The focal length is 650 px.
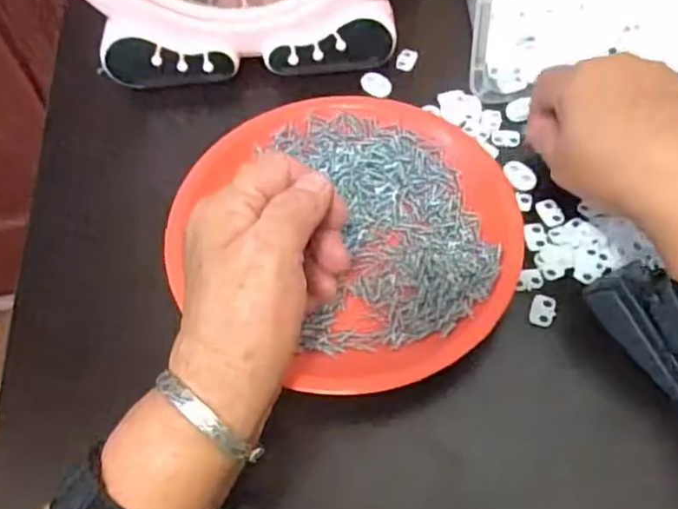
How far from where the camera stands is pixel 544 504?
1.083 ft

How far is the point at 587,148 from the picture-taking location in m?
0.334

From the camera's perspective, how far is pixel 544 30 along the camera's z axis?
453 millimetres

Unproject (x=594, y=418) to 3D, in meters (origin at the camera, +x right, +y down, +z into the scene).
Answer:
(0.139, 0.089, 0.346)

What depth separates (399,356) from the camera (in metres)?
0.337

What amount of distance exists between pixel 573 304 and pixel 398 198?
0.388 ft

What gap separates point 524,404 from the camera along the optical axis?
1.144 ft

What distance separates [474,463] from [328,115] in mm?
228

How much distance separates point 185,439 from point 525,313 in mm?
204

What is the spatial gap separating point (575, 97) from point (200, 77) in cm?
25.2

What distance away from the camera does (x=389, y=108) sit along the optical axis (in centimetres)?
41.8

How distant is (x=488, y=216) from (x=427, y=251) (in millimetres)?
41

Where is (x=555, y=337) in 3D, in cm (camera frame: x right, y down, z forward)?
(11.9, 4.6, 35.5)

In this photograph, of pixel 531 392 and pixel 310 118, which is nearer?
pixel 531 392

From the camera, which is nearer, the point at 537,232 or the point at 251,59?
the point at 537,232

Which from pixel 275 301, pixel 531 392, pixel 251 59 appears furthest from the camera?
pixel 251 59

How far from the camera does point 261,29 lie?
17.33 inches

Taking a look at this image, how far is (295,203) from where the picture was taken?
0.881 ft

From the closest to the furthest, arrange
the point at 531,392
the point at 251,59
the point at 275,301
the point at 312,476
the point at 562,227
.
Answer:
the point at 275,301, the point at 312,476, the point at 531,392, the point at 562,227, the point at 251,59

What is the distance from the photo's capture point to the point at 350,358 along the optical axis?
340 millimetres

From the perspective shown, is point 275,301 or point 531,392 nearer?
point 275,301

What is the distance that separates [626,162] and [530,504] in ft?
0.590

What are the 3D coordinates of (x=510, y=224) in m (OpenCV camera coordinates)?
(0.097, -0.017, 0.367)
